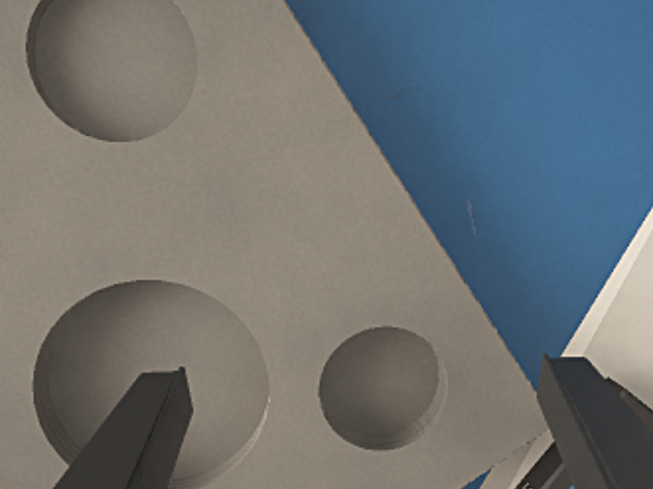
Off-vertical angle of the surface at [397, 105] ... 90°
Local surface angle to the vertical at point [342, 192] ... 90°
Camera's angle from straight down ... 7°
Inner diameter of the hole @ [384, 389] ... 0.028 metres
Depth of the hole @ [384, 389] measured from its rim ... 0.008 metres
